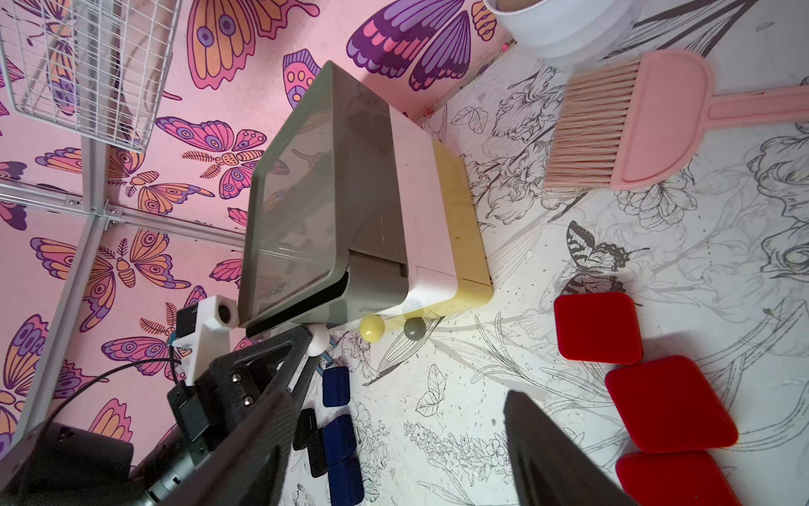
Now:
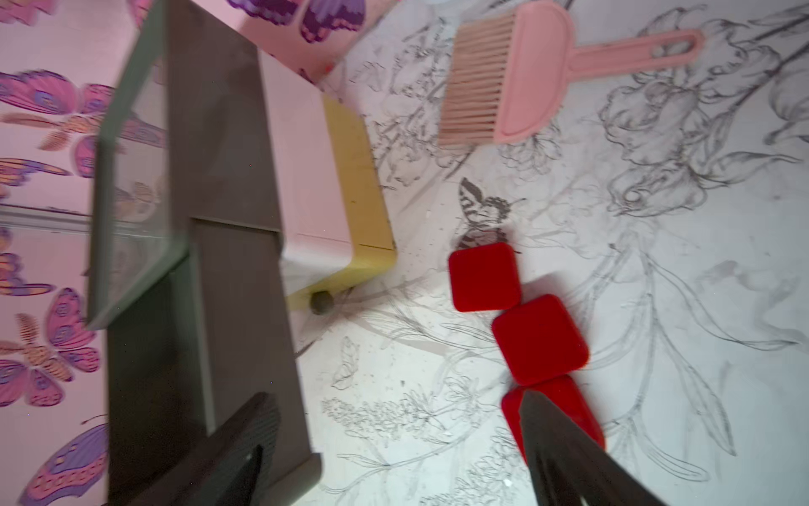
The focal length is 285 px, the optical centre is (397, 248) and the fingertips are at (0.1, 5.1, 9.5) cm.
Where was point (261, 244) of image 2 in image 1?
[392, 274]
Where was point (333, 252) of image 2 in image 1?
[442, 285]
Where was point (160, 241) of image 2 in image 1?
[320, 266]
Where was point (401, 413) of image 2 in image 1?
[491, 454]
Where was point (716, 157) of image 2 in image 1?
out of view
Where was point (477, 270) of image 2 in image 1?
[589, 318]
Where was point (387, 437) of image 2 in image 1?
[473, 475]
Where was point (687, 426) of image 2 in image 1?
out of view
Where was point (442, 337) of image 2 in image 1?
[542, 382]
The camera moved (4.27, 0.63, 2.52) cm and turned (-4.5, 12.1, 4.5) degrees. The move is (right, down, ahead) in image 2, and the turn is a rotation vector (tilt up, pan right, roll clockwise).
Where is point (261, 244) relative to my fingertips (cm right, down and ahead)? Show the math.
Match in image 1: (392, 274)
Lens distortion: small
With the camera's turn undone = (392, 274) rotated by (4.5, -12.1, -4.5) degrees = (332, 255)
Disparity in x = 332 - 261 = 71 px
Pixels from centre = 332 - 397 = -65 px
Depth = (focal length × move right - pixels from centre × move ahead) / disparity = (285 × 4.27 - (-65) × 2.52) / 71 = (1216.95 - (-163.8)) / 71 = 1380.75 / 71 = 19.4 cm
Right of the camera = (x - centre x) × depth / focal length = (261 - 397) × 19.4 / 285 = -9.3 cm
Down from the camera = (y - centre y) × depth / focal length = (244 - 248) × 19.4 / 285 = -0.3 cm
Offset = (right, down, depth) - fingertips = (-9.3, -0.3, 19.4) - (0.1, 5.1, 9.5) = (-9.4, -5.4, 9.9) cm
Is that point where the fingertips would close? no
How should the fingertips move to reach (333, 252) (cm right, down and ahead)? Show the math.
Match in image 1: (442, 285)
Lens distortion: small
With the camera's turn undone = (442, 285) rotated by (4.5, -12.1, -4.5) degrees = (383, 261)
Disparity in x = 383 - 333 = 50 px
Pixels from centre = 383 - 397 = -14 px
Depth = (focal length × move right - pixels from centre × move ahead) / disparity = (285 × 4.27 - (-14) × 2.52) / 50 = (1216.95 - (-35.28)) / 50 = 1252.23 / 50 = 25.0 cm
Right of the camera = (x - centre x) × depth / focal length = (333 - 397) × 25.0 / 285 = -5.6 cm
Down from the camera = (y - centre y) × depth / focal length = (252 - 248) × 25.0 / 285 = 0.4 cm
Offset = (right, down, depth) - fingertips = (-5.6, 0.4, 25.0) - (0.1, 5.1, 9.5) = (-5.7, -4.7, 15.5) cm
Is that point where the fingertips would close? no
